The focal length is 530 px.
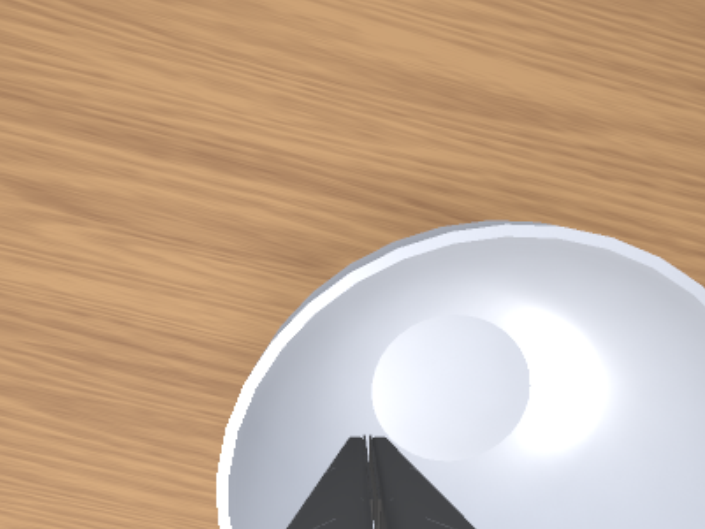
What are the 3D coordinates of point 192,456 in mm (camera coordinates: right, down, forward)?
(-63, 74, 213)

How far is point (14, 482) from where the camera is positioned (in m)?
0.213

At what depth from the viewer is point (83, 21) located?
167 millimetres

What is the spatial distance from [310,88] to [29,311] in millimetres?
130

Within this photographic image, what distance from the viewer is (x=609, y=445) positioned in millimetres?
197

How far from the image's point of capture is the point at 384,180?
0.612 feet

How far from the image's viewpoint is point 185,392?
205mm

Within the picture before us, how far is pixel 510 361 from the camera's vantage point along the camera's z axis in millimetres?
204

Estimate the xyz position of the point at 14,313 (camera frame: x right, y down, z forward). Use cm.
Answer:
(-12.3, 1.8, 19.4)

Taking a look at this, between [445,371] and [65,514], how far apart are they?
160mm

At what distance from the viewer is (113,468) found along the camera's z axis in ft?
0.698

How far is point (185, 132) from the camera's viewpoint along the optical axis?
0.179 m

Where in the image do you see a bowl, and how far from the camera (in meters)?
(528, 419), 0.210 meters
